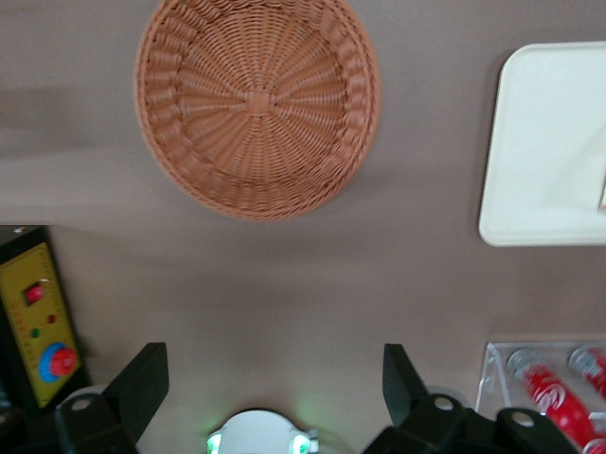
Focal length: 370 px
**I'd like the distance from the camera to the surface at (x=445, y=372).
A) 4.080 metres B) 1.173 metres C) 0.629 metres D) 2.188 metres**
C

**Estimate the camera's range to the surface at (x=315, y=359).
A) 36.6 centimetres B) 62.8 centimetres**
B

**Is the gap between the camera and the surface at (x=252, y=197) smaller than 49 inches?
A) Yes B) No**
A

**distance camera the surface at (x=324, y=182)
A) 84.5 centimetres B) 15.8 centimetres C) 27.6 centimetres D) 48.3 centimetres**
D

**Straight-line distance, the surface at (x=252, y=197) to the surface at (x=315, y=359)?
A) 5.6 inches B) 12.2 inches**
B

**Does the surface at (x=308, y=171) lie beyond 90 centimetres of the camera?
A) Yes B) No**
B

